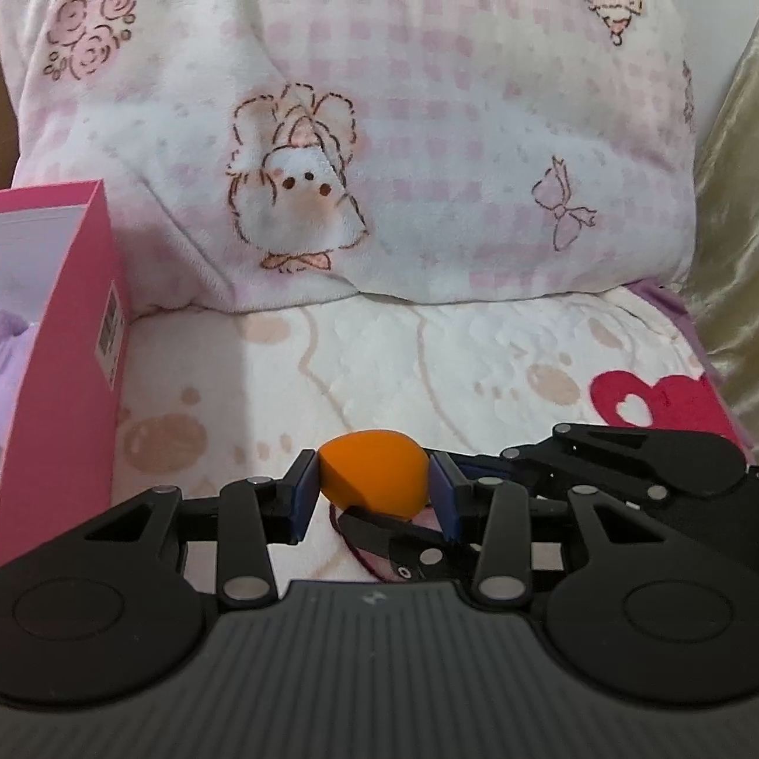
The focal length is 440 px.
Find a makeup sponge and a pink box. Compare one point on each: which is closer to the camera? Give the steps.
Makeup sponge: pixel (377, 470), depth: about 15.2 cm
Pink box: pixel (37, 251), depth: about 19.1 cm
Comparison: 15.2 < 19.1
Closer to the camera: makeup sponge
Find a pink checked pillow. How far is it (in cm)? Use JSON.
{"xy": [279, 151], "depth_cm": 23.9}
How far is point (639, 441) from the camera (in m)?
0.150
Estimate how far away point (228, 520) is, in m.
0.083
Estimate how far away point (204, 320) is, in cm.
27.1
